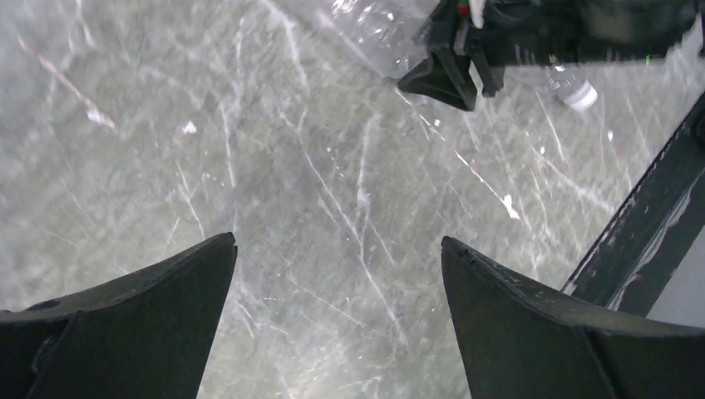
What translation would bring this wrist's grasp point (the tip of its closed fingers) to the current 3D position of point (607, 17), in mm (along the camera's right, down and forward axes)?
(141, -115, 37)

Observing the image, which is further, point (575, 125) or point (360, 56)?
point (575, 125)

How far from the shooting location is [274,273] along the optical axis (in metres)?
0.359

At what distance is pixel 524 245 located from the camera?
1.398ft

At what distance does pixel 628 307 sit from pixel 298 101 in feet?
1.583

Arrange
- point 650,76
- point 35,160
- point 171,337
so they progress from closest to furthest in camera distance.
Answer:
point 171,337
point 35,160
point 650,76

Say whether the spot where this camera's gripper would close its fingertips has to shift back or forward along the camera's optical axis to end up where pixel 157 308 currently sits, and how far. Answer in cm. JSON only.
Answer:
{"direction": "back", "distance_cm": 5.9}

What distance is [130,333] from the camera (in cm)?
7.9

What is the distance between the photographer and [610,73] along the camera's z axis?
0.462m

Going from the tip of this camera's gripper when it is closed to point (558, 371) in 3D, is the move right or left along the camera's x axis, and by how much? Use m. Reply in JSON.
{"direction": "right", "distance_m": 0.045}

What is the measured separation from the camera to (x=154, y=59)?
0.337 meters

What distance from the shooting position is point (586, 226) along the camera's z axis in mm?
448

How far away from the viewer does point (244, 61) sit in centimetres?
35.6

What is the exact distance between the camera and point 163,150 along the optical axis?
0.338 metres

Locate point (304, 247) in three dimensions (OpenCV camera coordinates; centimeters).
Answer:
(-4.8, 4.6, 36.6)

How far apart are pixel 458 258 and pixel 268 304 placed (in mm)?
272

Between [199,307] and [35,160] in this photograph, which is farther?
[35,160]

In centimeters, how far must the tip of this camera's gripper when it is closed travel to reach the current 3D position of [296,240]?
22.2

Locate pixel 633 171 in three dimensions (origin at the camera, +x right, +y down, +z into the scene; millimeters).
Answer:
(371, -40, 467)

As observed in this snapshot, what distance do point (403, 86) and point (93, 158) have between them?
0.990 ft

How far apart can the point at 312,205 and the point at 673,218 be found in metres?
0.484

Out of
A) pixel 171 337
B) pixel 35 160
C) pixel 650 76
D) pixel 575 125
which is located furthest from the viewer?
pixel 650 76

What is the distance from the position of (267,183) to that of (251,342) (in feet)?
0.517

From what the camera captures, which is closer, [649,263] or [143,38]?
[143,38]

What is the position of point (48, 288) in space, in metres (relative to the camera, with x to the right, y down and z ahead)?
(-0.268, 0.076, 0.314)

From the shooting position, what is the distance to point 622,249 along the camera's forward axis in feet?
1.498

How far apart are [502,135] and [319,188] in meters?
0.227
